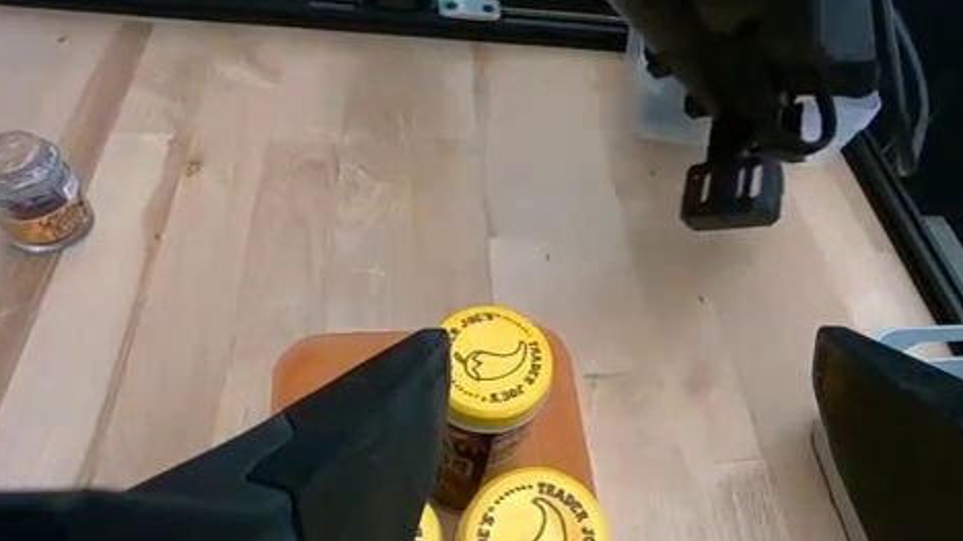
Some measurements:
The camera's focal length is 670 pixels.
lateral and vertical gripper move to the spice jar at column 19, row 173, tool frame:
left by 28.3 centimeters / down by 2.8 centimeters
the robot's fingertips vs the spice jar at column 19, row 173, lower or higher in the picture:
lower
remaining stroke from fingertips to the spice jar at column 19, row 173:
21.9 centimeters
